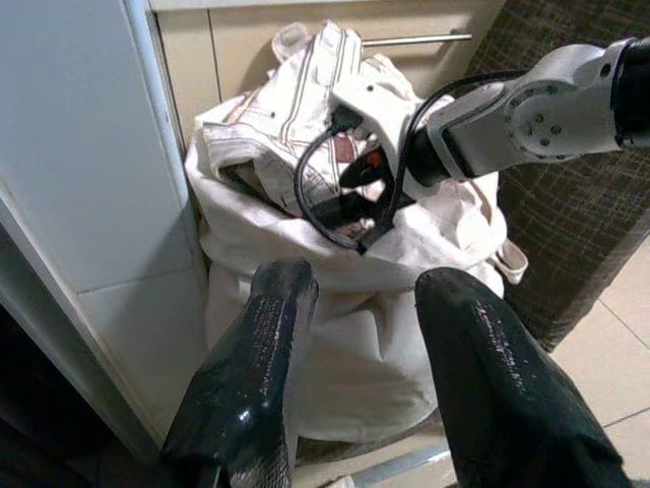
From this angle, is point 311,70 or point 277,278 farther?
point 311,70

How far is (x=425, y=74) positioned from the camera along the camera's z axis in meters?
0.654

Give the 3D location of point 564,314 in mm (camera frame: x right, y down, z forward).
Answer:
(353, 107, 615)

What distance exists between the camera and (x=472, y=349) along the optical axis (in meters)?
0.069

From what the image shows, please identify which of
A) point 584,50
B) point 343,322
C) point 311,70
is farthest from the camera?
point 311,70

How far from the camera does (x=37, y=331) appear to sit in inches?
16.88

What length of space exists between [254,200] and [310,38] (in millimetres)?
261

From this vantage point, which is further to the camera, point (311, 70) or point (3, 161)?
point (311, 70)

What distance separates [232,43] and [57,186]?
283 mm

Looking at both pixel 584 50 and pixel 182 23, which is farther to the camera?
pixel 182 23

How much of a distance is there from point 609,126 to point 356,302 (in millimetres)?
215

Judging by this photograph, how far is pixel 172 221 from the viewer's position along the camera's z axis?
14.29 inches

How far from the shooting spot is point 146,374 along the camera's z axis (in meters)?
0.555

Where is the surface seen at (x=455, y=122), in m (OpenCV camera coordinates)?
(0.087, -0.082, 0.281)

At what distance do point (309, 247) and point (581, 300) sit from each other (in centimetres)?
46.4

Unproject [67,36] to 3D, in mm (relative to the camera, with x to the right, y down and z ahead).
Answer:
(-155, -123, 243)

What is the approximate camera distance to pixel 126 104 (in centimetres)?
28.2

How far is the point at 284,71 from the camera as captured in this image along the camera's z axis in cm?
46.5

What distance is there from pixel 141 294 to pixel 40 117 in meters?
0.202

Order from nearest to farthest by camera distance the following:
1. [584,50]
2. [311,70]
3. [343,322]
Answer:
[584,50] < [343,322] < [311,70]

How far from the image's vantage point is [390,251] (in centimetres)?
33.6

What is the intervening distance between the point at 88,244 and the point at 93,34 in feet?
0.595

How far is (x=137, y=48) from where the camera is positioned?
10.40 inches
